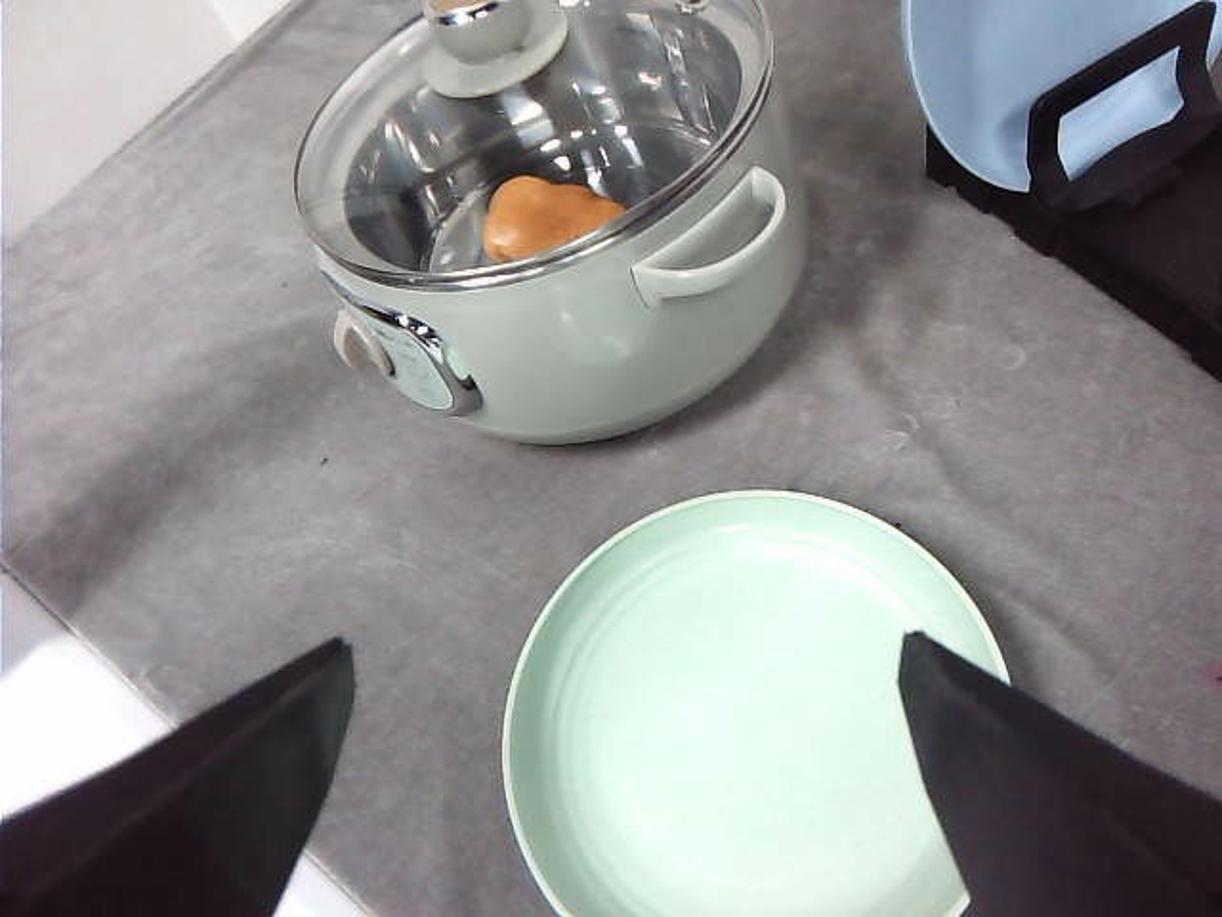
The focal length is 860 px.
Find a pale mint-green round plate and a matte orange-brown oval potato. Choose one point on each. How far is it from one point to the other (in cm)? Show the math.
Pale mint-green round plate: at (711, 763), depth ≈ 35.1 cm
Matte orange-brown oval potato: at (537, 214), depth ≈ 42.9 cm
Difference in the image plane ≈ 25.6 cm
Depth difference = 42.9 − 35.1 = 7.8 cm
Straight-line distance = √(difference in the image plane² + depth difference²) = √(25.6² + 7.8²) = 26.8 cm
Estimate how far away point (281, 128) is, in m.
0.749
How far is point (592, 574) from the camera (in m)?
0.395
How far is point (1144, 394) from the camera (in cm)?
39.5
